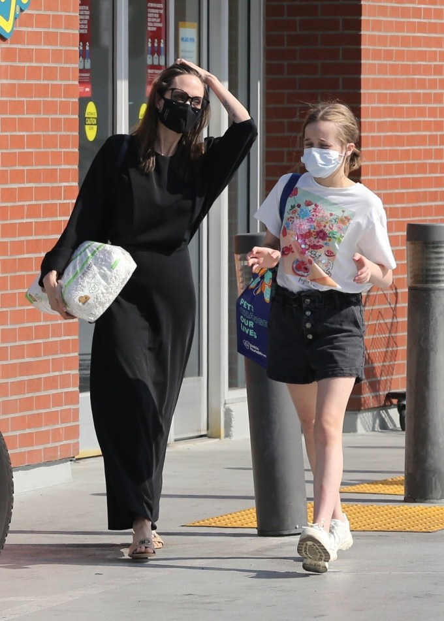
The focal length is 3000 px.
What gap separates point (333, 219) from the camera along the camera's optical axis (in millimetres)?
11633

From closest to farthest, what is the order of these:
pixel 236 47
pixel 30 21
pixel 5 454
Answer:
pixel 5 454
pixel 30 21
pixel 236 47

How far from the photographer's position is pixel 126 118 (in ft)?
57.5

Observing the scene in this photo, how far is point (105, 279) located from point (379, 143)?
8.12 metres

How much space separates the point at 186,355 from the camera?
12570mm

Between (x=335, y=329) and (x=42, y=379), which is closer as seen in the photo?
(x=335, y=329)

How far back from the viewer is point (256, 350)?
12.7 meters

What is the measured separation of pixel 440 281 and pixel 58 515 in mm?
2149

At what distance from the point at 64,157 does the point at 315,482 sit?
14.4 feet

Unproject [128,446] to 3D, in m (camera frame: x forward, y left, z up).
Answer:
(12.15, 0.38, -0.55)

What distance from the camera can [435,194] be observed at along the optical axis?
20.6 metres

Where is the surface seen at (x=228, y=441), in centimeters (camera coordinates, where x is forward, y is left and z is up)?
(1892, -4, -82)

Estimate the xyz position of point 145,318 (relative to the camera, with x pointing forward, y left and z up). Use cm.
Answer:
(1224, 31, -3)

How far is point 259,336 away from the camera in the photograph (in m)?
12.6

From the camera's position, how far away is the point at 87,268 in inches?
458

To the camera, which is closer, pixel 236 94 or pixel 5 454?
pixel 5 454

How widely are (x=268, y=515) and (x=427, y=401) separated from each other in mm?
1723

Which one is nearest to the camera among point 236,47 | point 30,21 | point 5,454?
point 5,454

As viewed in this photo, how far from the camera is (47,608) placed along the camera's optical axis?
1047cm

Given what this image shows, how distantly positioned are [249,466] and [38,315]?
2253 millimetres

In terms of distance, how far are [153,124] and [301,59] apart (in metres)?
7.40

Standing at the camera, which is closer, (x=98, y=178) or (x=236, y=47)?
(x=98, y=178)

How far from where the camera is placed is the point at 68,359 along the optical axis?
15828 millimetres
